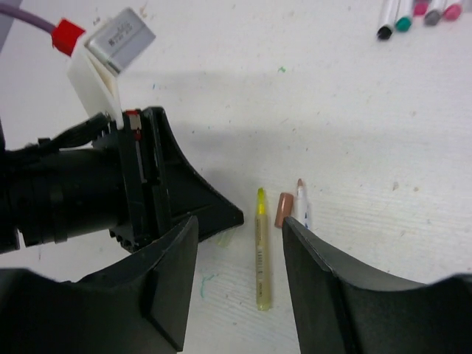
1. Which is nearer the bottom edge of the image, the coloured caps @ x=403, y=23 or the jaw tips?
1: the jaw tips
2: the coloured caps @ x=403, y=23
1
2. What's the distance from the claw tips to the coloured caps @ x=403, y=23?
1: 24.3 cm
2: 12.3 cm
1
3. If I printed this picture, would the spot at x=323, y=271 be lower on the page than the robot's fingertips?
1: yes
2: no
1
